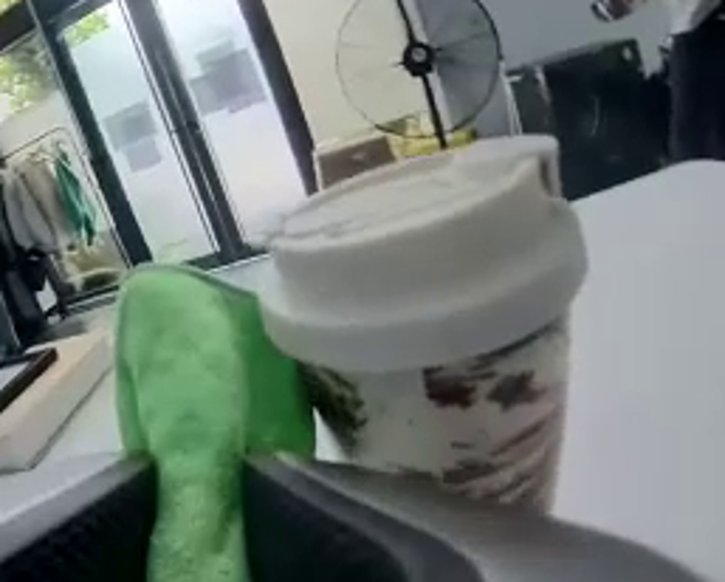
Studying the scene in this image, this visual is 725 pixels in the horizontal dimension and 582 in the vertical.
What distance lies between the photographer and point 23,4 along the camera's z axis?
214.2 centimetres

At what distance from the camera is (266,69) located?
8.879 feet

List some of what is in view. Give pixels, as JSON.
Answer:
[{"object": "white lid", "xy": [433, 326]}, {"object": "green cloth", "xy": [190, 541]}]

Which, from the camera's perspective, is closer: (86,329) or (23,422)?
(23,422)

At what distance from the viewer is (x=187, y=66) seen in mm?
2644

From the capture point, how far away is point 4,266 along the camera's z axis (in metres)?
2.508

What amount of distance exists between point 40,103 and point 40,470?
11.694ft

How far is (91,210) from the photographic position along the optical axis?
263.2cm

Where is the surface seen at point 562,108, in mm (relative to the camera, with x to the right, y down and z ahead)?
(1058, -871, 2112)

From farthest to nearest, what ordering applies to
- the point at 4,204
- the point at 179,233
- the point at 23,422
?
the point at 179,233 → the point at 4,204 → the point at 23,422

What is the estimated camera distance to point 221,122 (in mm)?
2845

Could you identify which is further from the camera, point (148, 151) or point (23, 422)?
point (148, 151)

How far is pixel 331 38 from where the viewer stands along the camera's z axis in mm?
2701

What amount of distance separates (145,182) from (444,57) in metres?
2.307

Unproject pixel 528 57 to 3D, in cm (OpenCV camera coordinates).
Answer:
(114.1, -141.6, 259.0)

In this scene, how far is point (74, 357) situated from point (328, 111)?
2.833 meters

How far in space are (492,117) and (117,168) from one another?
272.8 cm

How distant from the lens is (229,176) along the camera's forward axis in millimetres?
3014
